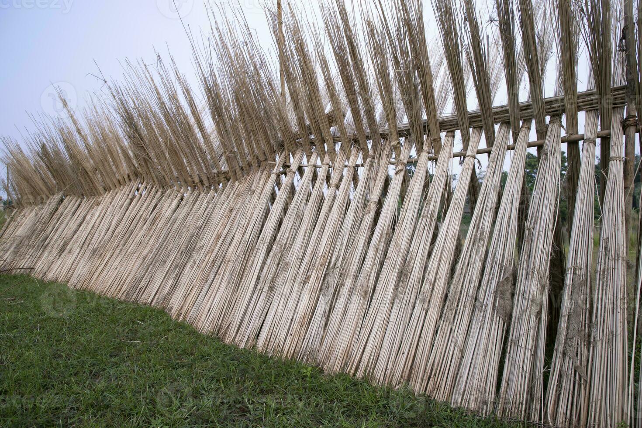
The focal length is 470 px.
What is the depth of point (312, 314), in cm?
320.9
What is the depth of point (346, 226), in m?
3.387
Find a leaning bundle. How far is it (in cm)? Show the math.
Location: (533, 292)
Edge pixels: (518, 415), (554, 118)
Apparent size = √((554 - 518)² + (415 - 118)²) = 299 px
Physical size ≈ 156.7 cm
Distance from the camera = focal length × physical size / apparent size = 470 × 156.7 / 299 = 246.3 cm
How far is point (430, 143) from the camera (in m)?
3.369
